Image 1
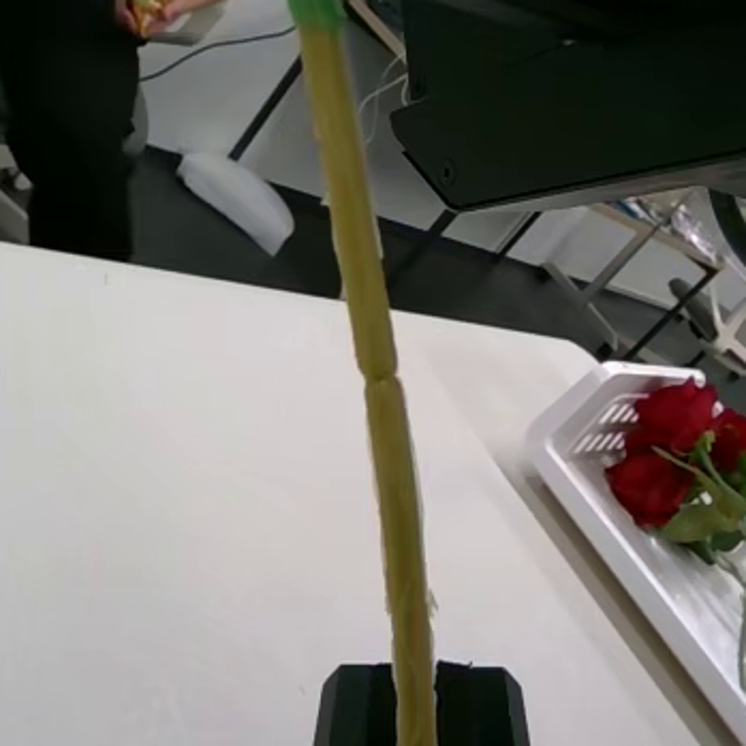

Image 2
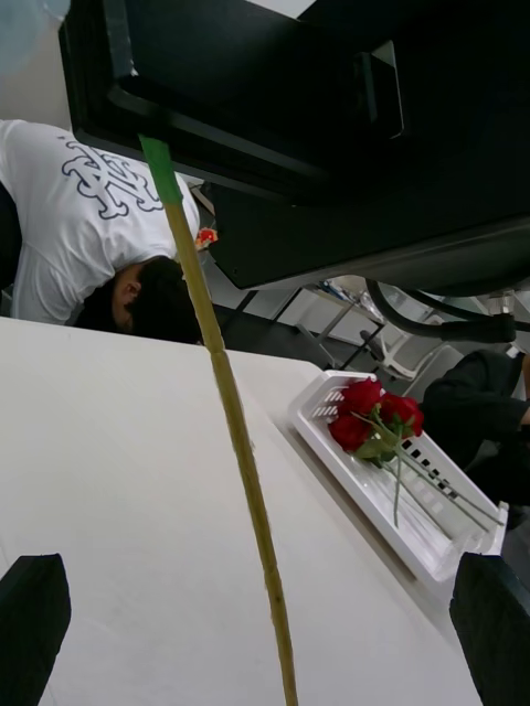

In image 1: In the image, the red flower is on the right.
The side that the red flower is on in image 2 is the right.
